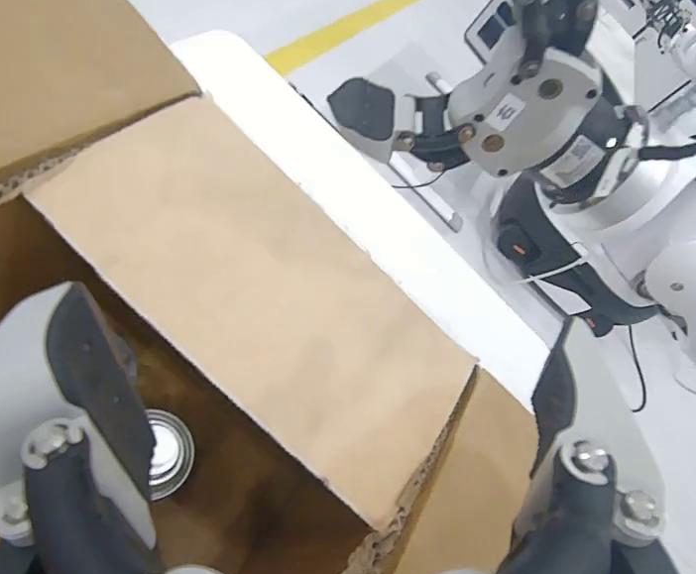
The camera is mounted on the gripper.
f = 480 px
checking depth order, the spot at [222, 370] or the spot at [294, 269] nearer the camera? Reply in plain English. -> Measured from the camera, the closer of the spot at [222, 370] and the spot at [294, 269] is the spot at [222, 370].
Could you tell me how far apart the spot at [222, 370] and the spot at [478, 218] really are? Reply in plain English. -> The real-world distance between the spot at [222, 370] and the spot at [478, 218] is approximately 187.1 cm.
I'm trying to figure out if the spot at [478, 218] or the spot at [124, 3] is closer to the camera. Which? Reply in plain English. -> Between the spot at [478, 218] and the spot at [124, 3], the lens is nearest to the spot at [124, 3].
